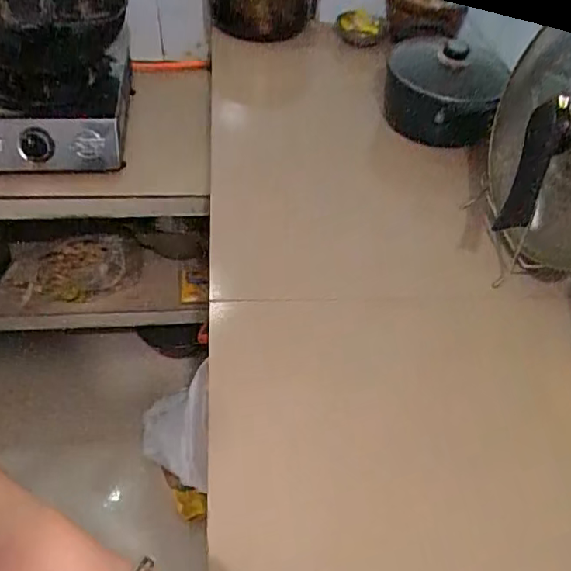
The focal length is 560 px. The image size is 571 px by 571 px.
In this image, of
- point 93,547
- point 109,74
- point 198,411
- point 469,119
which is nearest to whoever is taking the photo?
point 93,547

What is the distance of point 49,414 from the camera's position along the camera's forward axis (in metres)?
1.538

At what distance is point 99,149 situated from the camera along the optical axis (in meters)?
0.975

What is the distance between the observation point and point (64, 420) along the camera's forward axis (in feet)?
5.056

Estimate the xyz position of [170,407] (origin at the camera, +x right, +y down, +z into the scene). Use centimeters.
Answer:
(-25.0, 26.5, 120.4)

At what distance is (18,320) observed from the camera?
1272 millimetres

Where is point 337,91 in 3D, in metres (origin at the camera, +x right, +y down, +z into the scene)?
(0.106, -0.396, 1.136)

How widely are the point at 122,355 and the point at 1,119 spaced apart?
0.772m

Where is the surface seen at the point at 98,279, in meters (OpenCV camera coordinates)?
(-0.423, -0.013, 1.259)

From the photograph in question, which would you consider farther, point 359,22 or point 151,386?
point 151,386

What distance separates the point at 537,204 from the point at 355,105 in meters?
0.621

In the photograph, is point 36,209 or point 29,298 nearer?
point 36,209

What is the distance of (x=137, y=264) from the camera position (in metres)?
1.264

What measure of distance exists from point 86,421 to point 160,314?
480 mm

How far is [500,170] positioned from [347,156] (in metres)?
0.572

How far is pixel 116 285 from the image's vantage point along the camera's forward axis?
4.145 feet

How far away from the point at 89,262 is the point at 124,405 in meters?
0.486

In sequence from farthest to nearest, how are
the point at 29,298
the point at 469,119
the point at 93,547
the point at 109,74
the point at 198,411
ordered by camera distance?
the point at 29,298
the point at 109,74
the point at 198,411
the point at 469,119
the point at 93,547

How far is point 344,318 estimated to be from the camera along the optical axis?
758mm

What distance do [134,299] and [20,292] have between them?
0.251 metres

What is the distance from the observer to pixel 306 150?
1.378 metres

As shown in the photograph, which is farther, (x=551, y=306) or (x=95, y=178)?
(x=95, y=178)

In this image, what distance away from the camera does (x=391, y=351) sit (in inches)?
29.97
